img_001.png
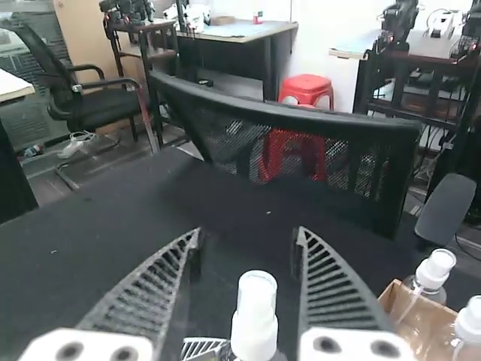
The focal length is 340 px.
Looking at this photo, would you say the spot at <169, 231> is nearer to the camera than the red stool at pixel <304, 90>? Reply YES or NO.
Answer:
YES
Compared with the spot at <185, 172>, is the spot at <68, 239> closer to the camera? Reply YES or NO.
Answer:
YES
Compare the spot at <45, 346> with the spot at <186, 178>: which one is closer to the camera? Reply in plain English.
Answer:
Pretty sure it's the spot at <45, 346>.
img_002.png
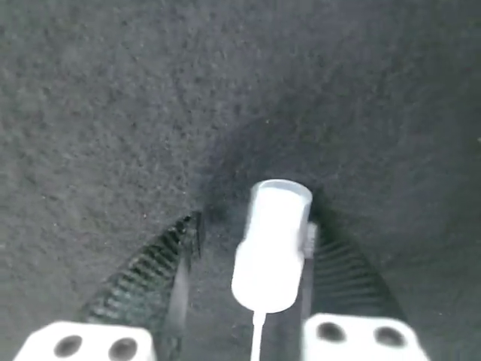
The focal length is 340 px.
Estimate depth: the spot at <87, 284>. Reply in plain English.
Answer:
I'd say 16.6 centimetres.
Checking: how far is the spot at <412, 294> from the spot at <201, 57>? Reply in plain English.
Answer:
Approximately 13.4 centimetres.
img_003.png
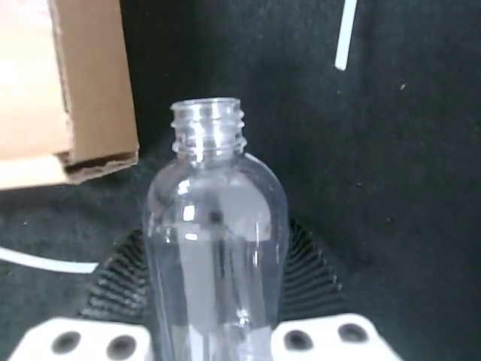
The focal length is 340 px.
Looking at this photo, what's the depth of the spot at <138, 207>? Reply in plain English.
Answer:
The camera is 14.1 centimetres from the spot at <138, 207>.
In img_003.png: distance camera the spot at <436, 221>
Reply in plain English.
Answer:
Approximately 13.4 centimetres.
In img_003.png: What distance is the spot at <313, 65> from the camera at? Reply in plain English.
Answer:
Maybe 12.6 centimetres.
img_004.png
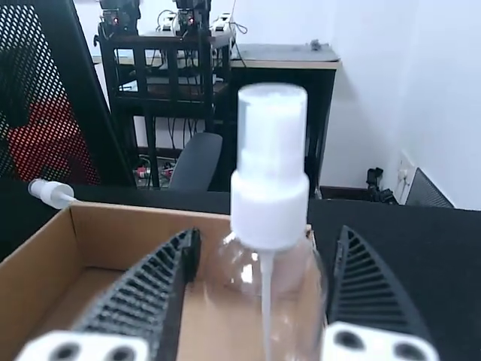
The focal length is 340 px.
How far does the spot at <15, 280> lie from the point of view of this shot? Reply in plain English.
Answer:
Maybe 18.3 centimetres.
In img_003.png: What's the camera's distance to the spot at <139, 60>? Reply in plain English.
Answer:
Looks like 13.2 centimetres.
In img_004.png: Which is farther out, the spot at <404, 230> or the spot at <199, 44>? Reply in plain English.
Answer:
The spot at <199, 44> is deeper.
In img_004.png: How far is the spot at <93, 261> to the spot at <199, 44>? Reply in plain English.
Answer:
Around 95.7 centimetres, point to point.
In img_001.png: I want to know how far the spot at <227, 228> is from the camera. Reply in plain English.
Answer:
Its depth is about 52.3 centimetres.
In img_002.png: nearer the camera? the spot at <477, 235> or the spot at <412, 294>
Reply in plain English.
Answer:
It's the spot at <477, 235>.
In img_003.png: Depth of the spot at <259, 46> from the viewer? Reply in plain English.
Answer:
Around 12.5 centimetres.
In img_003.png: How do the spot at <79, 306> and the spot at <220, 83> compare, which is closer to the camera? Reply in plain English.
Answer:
Closer: the spot at <79, 306>
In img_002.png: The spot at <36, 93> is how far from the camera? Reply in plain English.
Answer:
Depth: 11.7 centimetres.
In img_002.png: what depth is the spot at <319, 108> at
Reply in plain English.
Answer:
The depth is 11.1 centimetres.
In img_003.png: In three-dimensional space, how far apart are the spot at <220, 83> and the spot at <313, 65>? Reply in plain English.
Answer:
roughly 3.5 centimetres
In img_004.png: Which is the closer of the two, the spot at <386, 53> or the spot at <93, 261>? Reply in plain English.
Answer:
Going with the spot at <93, 261>.
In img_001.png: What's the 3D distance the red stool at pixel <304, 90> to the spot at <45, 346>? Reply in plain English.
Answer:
That's roughly 215.6 centimetres.
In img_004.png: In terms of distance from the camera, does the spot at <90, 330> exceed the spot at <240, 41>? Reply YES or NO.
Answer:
NO
